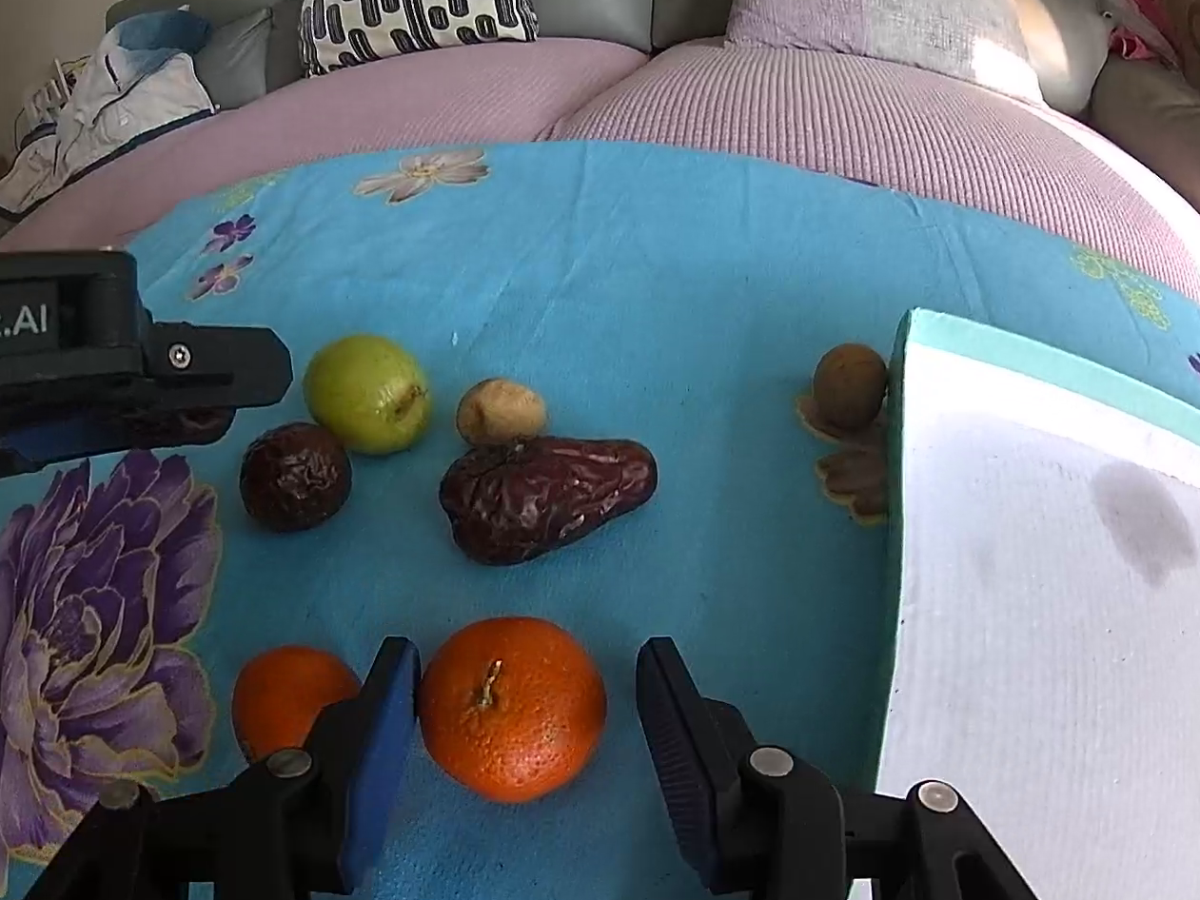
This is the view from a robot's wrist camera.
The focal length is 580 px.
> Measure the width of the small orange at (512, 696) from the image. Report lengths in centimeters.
3.6 centimeters
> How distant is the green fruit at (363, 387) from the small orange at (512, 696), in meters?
0.105 meters
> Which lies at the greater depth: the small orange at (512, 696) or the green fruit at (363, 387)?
the green fruit
